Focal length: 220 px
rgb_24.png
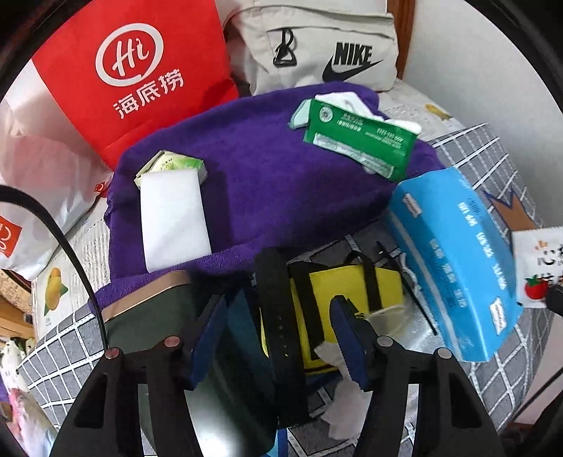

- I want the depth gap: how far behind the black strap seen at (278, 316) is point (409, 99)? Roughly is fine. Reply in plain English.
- Just about 18 cm.
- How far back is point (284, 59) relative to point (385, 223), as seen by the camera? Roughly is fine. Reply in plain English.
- By about 3 cm.
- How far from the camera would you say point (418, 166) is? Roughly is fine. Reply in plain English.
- 18 cm or so.
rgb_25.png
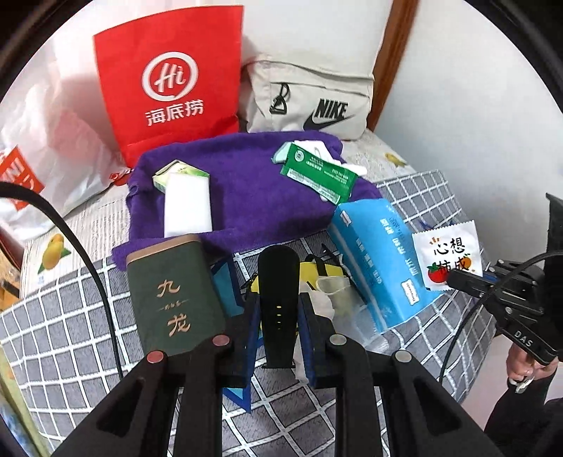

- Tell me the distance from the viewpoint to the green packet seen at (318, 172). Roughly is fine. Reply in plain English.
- Depth: 30 cm.
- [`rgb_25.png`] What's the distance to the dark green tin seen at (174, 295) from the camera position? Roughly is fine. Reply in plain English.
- 16 cm.
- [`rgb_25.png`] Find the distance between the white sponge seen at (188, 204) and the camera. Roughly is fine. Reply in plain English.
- Around 22 cm.
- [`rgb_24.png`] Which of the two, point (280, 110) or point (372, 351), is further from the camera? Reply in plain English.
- Point (280, 110).
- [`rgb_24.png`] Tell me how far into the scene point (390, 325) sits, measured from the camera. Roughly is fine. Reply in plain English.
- Looks like 13 cm.
